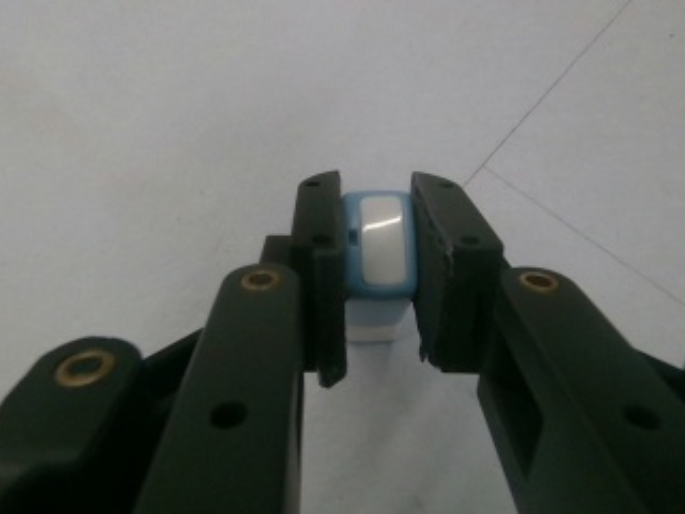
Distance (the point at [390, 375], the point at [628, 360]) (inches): 3.2
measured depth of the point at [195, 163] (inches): 6.5
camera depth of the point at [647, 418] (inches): 2.1
